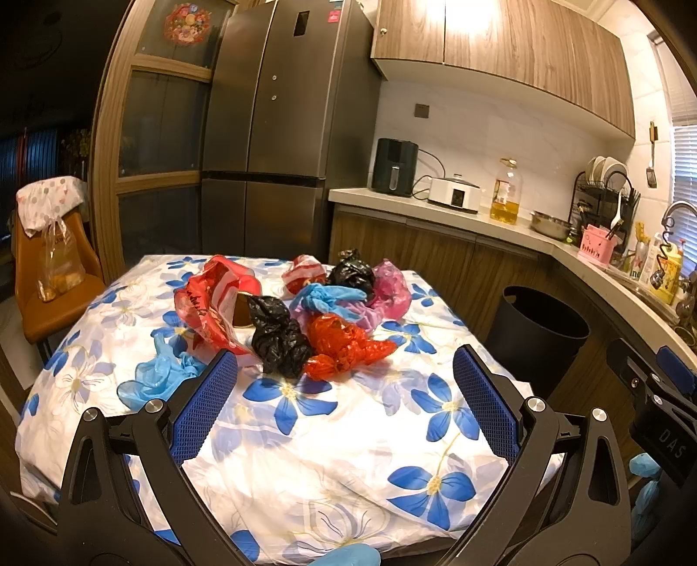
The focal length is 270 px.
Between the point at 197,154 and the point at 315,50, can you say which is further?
the point at 197,154

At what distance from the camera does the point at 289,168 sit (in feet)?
3.290

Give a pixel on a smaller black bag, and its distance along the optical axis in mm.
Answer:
(351, 274), 424 mm

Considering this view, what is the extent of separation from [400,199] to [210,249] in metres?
1.027

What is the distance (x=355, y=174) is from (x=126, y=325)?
1.282m

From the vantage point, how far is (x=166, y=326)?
0.330 metres

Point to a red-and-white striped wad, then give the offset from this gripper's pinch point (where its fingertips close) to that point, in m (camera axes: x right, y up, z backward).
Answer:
(305, 272), offset (-0.070, 0.043, -0.334)

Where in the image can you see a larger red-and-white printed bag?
(209, 305)

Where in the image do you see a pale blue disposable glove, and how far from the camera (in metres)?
(161,379), 0.203 metres

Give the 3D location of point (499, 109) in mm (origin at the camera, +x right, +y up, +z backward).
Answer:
(915, 1004, -1149)

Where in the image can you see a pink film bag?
(392, 288)

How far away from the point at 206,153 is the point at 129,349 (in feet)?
4.026

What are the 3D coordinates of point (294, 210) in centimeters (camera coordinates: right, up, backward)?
(-21.3, 27.9, -106.3)

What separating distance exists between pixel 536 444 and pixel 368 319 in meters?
0.350

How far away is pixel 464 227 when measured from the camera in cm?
95.9

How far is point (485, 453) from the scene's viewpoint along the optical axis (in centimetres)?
23.1

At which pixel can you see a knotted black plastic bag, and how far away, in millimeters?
(279, 340), 309 millimeters

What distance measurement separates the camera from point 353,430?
0.255m

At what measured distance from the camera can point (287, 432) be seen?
23.3 cm

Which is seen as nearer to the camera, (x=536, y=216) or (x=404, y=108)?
(x=536, y=216)

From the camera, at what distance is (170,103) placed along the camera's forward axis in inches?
35.40

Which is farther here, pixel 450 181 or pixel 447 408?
pixel 450 181

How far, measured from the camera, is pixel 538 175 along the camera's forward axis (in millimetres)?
1199
